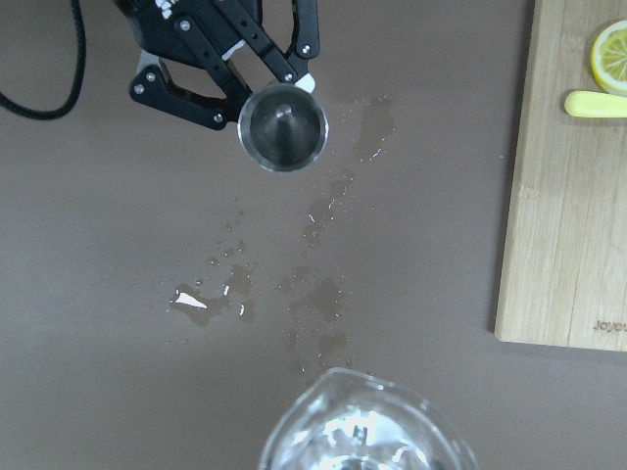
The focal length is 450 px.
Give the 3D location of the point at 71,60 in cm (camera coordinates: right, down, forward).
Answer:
(-23.9, -17.1, 44.4)

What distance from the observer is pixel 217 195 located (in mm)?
451

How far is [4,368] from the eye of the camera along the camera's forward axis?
490mm

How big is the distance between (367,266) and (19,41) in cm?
41.0

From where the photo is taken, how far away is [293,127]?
0.253 metres

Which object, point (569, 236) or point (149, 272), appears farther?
point (149, 272)

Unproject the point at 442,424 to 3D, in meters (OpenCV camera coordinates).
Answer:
(0.131, 0.196, 0.464)

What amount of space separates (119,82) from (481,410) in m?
0.488

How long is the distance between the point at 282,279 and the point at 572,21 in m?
0.351

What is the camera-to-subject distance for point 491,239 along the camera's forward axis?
43.7 cm

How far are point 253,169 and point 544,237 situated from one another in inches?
11.07

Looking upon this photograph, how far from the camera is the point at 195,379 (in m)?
0.477

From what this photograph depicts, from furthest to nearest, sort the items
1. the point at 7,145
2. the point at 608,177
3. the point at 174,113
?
the point at 7,145 > the point at 608,177 > the point at 174,113

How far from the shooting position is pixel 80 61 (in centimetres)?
44.2

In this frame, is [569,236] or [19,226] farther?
[19,226]

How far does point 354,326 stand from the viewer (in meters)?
0.458

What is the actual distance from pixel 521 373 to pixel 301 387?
0.222 metres

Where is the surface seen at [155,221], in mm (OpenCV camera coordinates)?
(-161, -12, 458)

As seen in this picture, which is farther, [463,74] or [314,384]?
[314,384]

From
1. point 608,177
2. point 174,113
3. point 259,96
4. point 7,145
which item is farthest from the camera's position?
point 7,145

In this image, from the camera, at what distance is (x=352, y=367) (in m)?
0.464

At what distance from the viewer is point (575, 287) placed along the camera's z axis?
1.381 feet

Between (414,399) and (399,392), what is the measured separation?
0.017 m
